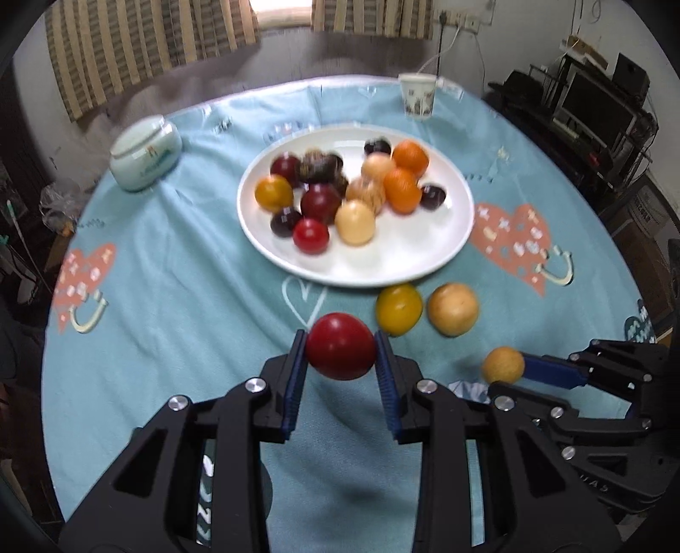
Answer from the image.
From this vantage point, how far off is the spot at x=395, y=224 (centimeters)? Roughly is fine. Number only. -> 27
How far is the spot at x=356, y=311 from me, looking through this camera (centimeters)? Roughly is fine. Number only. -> 22
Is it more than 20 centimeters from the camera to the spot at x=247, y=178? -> Yes.
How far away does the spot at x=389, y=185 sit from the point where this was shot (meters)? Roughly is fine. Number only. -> 0.25
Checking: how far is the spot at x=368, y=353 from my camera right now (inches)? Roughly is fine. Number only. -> 4
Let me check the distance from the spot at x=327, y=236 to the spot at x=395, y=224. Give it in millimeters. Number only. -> 79
